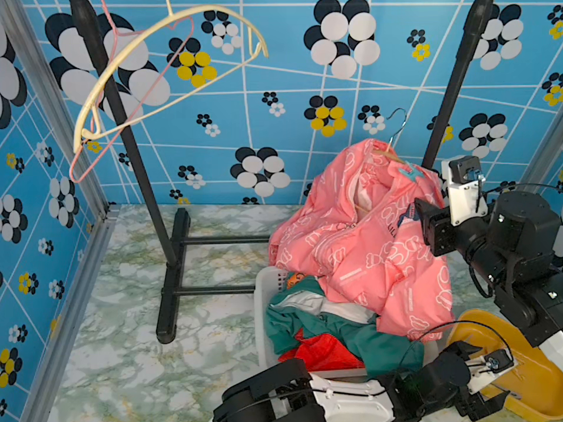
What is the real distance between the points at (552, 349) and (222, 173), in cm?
89.9
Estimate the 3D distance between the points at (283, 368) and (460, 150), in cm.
83.0
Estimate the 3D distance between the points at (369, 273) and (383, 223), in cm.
9.4
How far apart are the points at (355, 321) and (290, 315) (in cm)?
13.5
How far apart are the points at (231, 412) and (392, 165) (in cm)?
46.4
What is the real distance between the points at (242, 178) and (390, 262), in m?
0.595
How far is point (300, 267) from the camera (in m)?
0.895
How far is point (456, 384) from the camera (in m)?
0.647
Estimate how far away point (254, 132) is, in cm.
109.4
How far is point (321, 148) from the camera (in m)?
1.113
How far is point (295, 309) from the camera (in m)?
0.874
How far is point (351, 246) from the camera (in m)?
0.825
